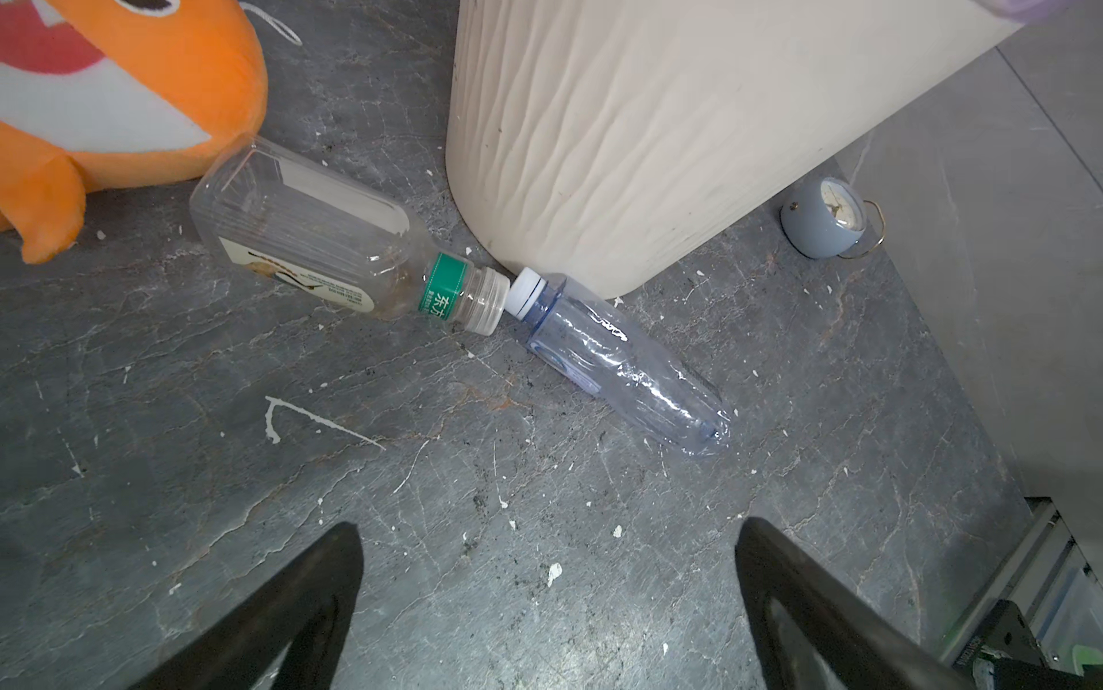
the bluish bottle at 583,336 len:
7in
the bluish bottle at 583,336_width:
2in
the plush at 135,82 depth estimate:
7in
